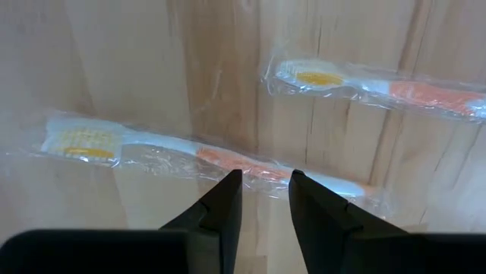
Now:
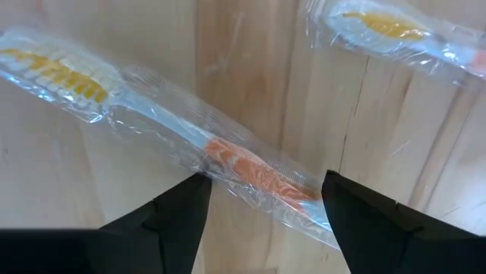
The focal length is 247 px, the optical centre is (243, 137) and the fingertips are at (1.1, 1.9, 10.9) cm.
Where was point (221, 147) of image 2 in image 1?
[210, 154]
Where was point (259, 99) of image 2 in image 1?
[237, 124]
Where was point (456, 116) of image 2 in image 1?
[391, 127]
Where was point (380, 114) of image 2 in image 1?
[330, 130]
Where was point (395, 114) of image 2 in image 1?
[342, 128]
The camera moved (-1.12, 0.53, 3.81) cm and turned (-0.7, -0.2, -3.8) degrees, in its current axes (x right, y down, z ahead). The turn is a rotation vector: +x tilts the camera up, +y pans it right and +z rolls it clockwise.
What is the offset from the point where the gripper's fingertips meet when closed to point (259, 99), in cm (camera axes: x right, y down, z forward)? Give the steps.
In image 1: (237, 124)
Lens distortion: small
Corrected for the turn = (237, 124) rotated by (0.7, 0.2, 3.8) degrees = (239, 121)
Shift in y = 121 − 99 = 22 px
Pixels from centre = 121 − 137 = -16 px
Depth = (focal length × move down − pixels from centre × move ahead) / shift = (247 × 0.53 − (-16) × 3.81) / 22 = (130.91 − (-60.96)) / 22 = 191.87 / 22 = 8.7 cm
Right of the camera = (x − centre x) × depth / focal length = (259 − 243) × 8.7 / 247 = 0.6 cm
Down from the camera = (y − centre y) × depth / focal length = (99 − 137) × 8.7 / 247 = -1.3 cm
From the fingertips = (right, down, depth) − fingertips = (0.6, -1.3, 8.7) − (1.1, 1.9, 10.9) = (-0.5, -3.2, -2.2) cm
Between the fingers? no
